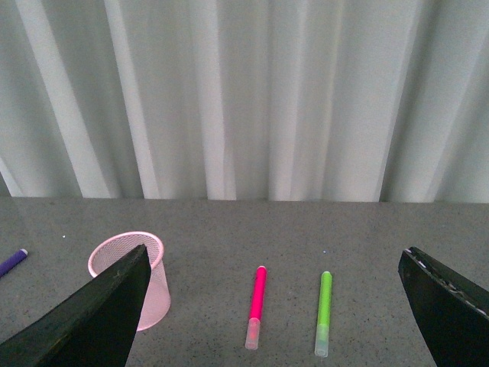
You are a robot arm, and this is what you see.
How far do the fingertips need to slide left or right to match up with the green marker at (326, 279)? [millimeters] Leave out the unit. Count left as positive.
-112
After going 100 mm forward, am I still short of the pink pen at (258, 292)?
yes
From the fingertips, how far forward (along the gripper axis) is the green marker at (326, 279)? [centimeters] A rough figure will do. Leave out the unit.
24
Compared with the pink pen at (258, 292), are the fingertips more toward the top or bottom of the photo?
top
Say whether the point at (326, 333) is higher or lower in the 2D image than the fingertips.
lower
